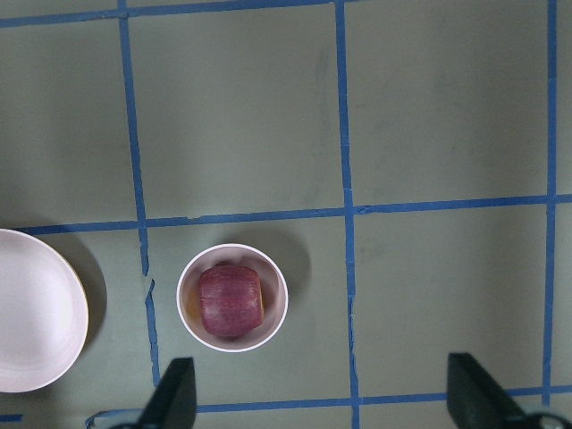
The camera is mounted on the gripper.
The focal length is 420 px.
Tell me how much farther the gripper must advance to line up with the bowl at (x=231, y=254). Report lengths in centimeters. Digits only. 31.0
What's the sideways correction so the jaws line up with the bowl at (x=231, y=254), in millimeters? 79 to the left
